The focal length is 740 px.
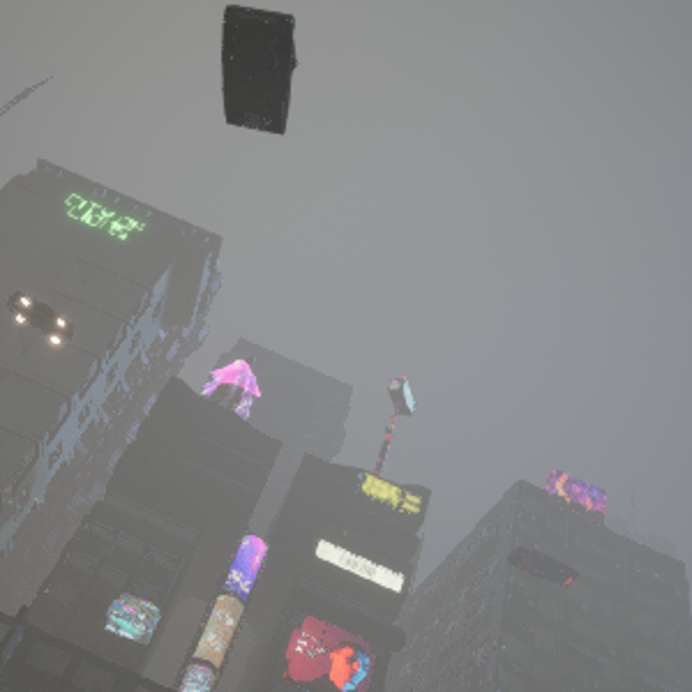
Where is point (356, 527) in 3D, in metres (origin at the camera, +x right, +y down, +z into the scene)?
(0.62, 15.96, 63.12)

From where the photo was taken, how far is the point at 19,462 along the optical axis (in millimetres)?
61304

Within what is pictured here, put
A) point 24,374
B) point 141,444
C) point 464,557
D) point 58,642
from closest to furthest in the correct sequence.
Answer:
point 58,642 → point 141,444 → point 24,374 → point 464,557

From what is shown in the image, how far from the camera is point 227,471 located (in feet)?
206

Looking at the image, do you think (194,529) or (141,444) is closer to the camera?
(194,529)

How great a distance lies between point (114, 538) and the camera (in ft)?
173

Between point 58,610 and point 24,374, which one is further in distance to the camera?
point 24,374

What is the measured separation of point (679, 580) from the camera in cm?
7188

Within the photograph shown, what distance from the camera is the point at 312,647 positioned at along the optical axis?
52.0 meters

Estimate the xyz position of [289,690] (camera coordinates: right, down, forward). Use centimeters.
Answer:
(-431, 2561, 5219)

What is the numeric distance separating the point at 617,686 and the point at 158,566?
38935 millimetres

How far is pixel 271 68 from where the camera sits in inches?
813

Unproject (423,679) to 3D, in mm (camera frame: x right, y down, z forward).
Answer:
(7265, 32894, 70810)

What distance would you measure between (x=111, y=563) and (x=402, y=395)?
111 feet

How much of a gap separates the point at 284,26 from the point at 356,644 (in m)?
45.3

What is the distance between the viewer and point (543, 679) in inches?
2342

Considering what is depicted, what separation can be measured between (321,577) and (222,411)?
1748 cm

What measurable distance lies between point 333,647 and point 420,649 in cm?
2710

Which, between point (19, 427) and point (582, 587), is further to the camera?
point (582, 587)

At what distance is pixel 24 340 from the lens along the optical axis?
70.5m

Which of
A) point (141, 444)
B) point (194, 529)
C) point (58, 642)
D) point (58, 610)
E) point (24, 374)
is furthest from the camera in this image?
point (24, 374)

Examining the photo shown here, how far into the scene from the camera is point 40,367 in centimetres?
6897

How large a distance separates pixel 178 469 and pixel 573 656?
35.5 meters
